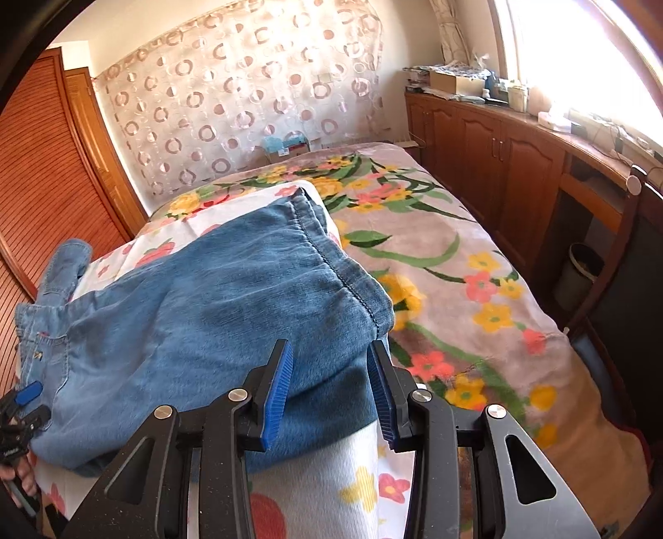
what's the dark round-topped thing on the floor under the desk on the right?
It looks like a waste bin.
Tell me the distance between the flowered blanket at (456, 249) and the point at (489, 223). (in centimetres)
80
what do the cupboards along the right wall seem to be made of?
They look like reddish-brown wood.
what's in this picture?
A bedroom seen from a gripper camera, with a folded denim garment on a floral-covered bed and wooden cabinets under a bright window.
